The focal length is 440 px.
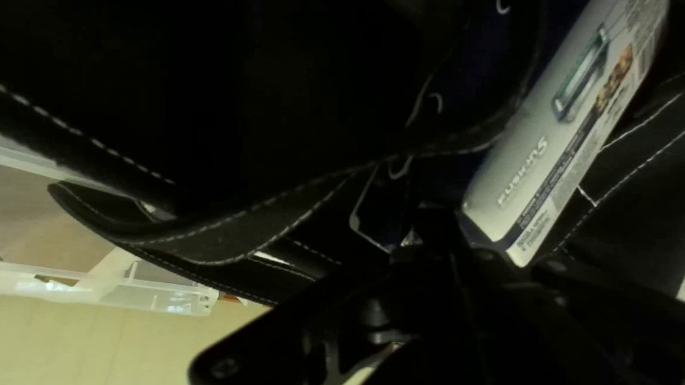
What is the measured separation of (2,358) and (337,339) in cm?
156.6

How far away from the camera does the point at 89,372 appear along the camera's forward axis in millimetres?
1318

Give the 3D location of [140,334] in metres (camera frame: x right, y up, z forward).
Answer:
(-0.644, -0.456, 1.428)

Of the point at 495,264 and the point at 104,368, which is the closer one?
the point at 495,264

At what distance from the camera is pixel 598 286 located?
0.362 feet

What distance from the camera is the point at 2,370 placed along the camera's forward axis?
1254 millimetres

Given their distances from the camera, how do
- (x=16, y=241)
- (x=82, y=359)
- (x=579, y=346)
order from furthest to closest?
(x=82, y=359), (x=16, y=241), (x=579, y=346)

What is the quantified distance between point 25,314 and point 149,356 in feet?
1.220

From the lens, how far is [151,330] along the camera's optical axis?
4.740 ft

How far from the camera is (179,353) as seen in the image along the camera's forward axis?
57.03 inches

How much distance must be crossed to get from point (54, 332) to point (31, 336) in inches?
2.14

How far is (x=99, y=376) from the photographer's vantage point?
1.322 meters

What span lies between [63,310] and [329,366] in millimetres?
1563

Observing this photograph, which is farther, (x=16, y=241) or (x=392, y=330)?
(x=16, y=241)

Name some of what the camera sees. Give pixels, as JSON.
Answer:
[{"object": "bag", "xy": [185, 91]}, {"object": "white printed label", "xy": [565, 121]}]

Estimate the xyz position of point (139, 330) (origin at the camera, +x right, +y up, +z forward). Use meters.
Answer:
(-0.651, -0.444, 1.430)

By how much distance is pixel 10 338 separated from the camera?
129.7 cm

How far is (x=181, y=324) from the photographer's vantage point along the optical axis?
1.491 metres
